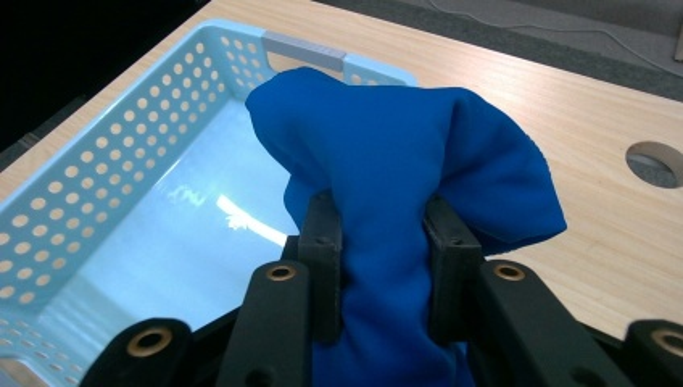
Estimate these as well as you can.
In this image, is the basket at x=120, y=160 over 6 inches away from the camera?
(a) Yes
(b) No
(a) Yes
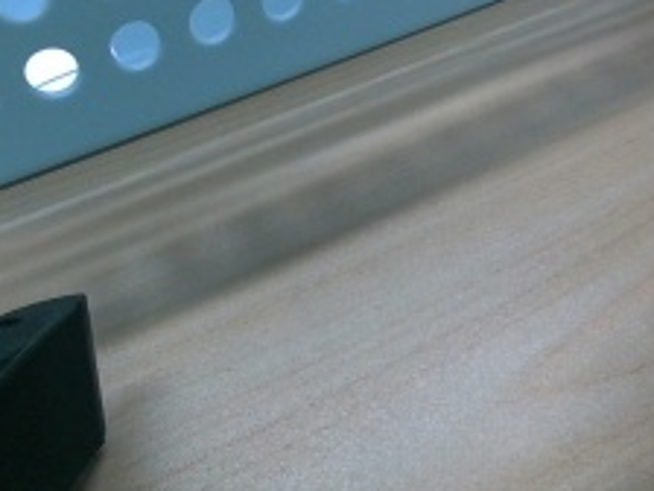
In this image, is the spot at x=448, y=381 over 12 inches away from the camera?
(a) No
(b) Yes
(a) No
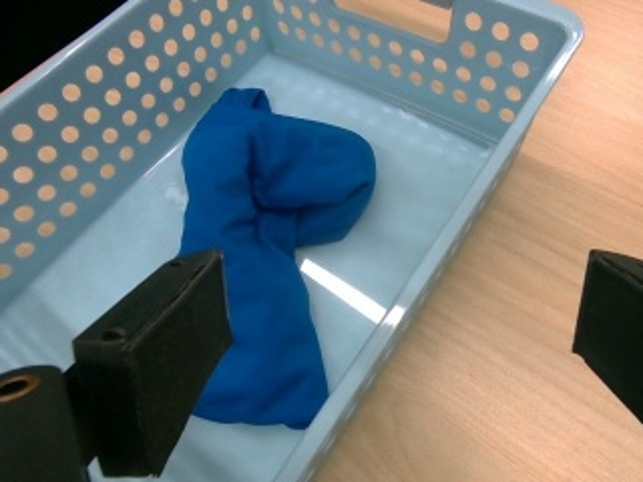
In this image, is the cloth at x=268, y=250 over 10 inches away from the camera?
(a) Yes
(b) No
(b) No
